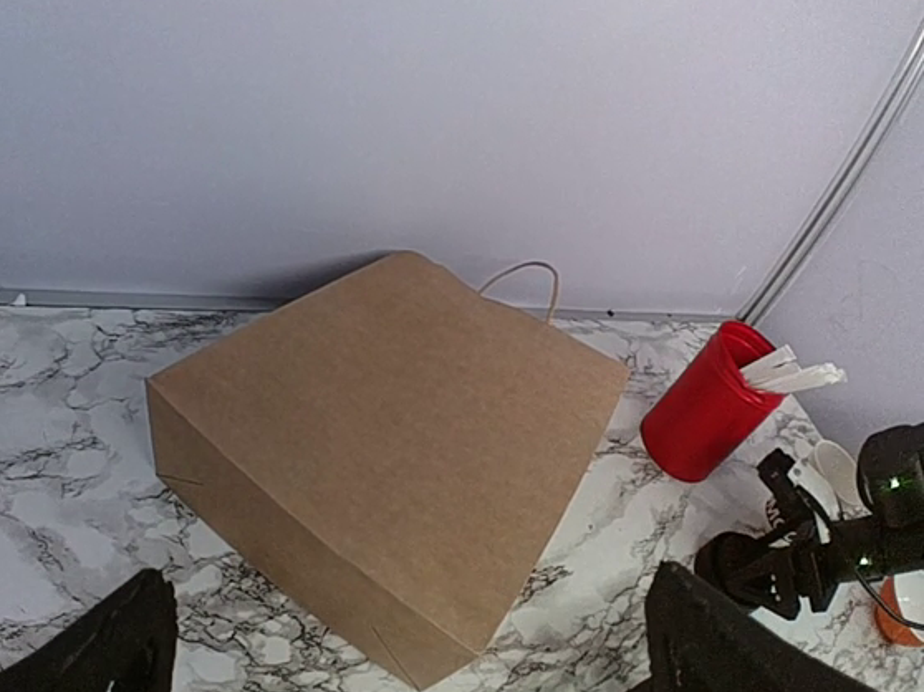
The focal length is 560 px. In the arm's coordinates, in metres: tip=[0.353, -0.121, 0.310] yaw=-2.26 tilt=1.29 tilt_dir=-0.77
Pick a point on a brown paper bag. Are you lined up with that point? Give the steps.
Brown paper bag: pixel (388, 439)
Spot straight below the gripper: below the picture
Error right in the picture ≈ 0.042 m
Error up in the picture ≈ 0.181 m
Picture right, in the arm's axes = (cos(yaw), sin(yaw)) = (cos(-2.26), sin(-2.26)) = (-0.636, -0.772)
Picture up, in the arm's axes = (-sin(yaw), cos(yaw)) = (0.772, -0.636)
Move = error right · picture right + error up · picture up = 0.042 · (-0.636, -0.772) + 0.181 · (0.772, -0.636) = (0.113, -0.148) m
New position = tip + move = (0.353, -0.121) + (0.113, -0.148) = (0.466, -0.269) m
Length of the move = √(0.113² + (-0.148)²) = 0.186 m
Lined up (within 0.02 m)? 0.186 ≥ 0.02, so no
